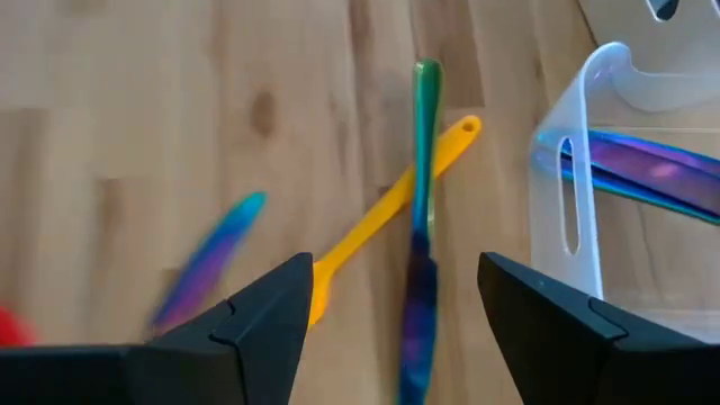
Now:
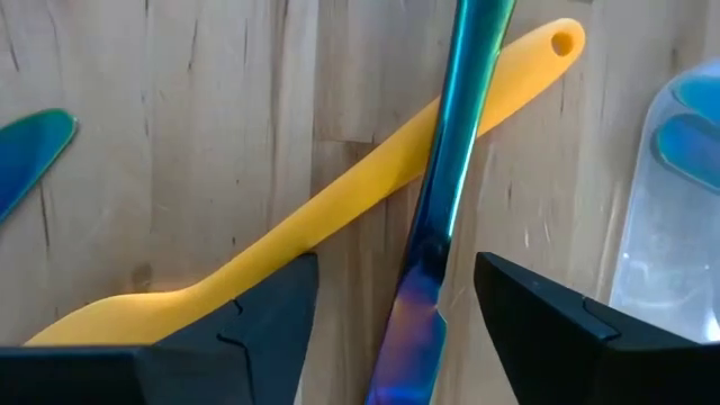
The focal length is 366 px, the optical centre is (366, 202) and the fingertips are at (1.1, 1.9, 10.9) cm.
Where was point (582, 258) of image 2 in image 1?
[509, 223]
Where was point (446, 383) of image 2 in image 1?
[446, 296]
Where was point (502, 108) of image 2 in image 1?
[445, 161]
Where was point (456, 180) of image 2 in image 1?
[428, 193]
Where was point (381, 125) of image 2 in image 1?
[392, 178]
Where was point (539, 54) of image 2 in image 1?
[458, 134]
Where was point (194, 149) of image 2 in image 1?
[312, 200]
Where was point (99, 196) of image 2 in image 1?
[276, 226]
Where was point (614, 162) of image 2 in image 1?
[514, 175]
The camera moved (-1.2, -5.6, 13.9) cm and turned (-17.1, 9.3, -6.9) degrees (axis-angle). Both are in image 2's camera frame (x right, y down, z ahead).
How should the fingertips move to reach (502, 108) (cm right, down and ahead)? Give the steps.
Same point in image 1: (445, 161)
Lens distortion: small
Corrected for the turn = (445, 161) rotated by (17.1, -9.3, 6.9) degrees = (399, 53)
Disparity in x = 399 - 502 = -103 px
Pixels from centre = 399 - 366 = 33 px
Depth = (focal length × move right - pixels from centre × move ahead) / disparity = (366 × (-1.2) - 33 × 13.9) / (-103) = (-439.2 - 458.7) / (-103) = -897.9 / (-103) = 8.7 cm
Right of the camera = (x - centre x) × depth / focal length = (502 - 366) × 8.7 / 366 = 3.2 cm
Down from the camera = (y - centre y) × depth / focal length = (108 - 202) × 8.7 / 366 = -2.2 cm
Offset = (right, down, depth) - fingertips = (3.2, -2.2, 8.7) - (1.1, 1.9, 10.9) = (2.1, -4.1, -2.2) cm
Between the fingers? no
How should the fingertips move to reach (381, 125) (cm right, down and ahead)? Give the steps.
Same point in image 1: (392, 178)
Lens distortion: too large to triangulate
Estimated depth ≈ 9.7 cm
Right of the camera = (x - centre x) × depth / focal length = (381 - 366) × 9.7 / 366 = 0.4 cm
Down from the camera = (y - centre y) × depth / focal length = (125 - 202) × 9.7 / 366 = -2.0 cm
Offset = (right, down, depth) - fingertips = (0.4, -2.0, 9.7) - (1.1, 1.9, 10.9) = (-0.7, -3.9, -1.2) cm
Between the fingers? no
